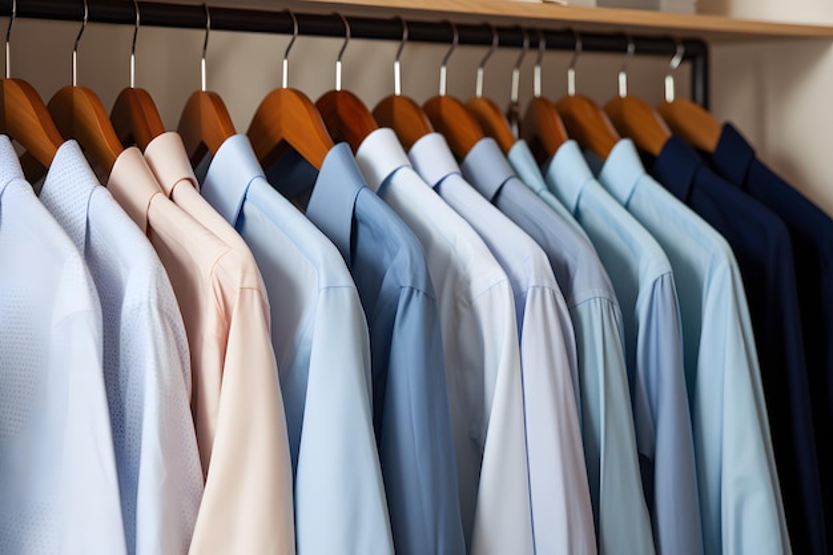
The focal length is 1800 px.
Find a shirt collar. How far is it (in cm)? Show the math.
Location: (337, 197)
Opposite edges: (339, 143), (345, 260)
Size in the image = sqrt((345 - 339)^2 + (260 - 143)^2) = 117 px
Actual size: about 11.3 cm
Depth = focal length * actual size / size in the image = 1800 * 11.3 / 117 = 173.8 cm
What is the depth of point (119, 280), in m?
1.596
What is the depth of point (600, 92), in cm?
229.5
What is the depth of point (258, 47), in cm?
208.9
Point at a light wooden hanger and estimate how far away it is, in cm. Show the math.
Location: (289, 123)
Opposite edges: (289, 11), (290, 147)
Size in the image = sqrt((290 - 289)^2 + (147 - 11)^2) = 136 px
Actual size: about 13.8 cm
Depth = focal length * actual size / size in the image = 1800 * 13.8 / 136 = 182.6 cm
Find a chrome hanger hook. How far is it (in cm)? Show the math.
Location: (289, 48)
Opposite edges: (282, 88), (294, 12)
Size in the image = sqrt((294 - 282)^2 + (88 - 12)^2) = 77 px
Actual size: about 8.0 cm
Depth = focal length * actual size / size in the image = 1800 * 8.0 / 77 = 187.0 cm
